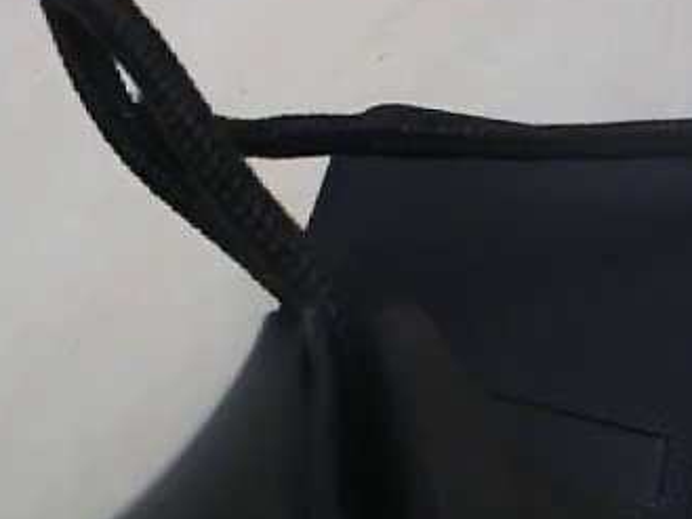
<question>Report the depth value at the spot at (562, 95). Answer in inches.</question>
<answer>11.7 inches</answer>
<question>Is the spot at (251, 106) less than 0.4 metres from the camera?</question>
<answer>yes</answer>
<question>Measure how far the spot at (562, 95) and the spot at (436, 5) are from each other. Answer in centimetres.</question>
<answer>5.4 centimetres</answer>
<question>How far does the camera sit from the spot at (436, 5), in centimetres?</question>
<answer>32.3 centimetres</answer>
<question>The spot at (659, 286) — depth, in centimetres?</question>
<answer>19.9 centimetres</answer>
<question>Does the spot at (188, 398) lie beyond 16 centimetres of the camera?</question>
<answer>yes</answer>
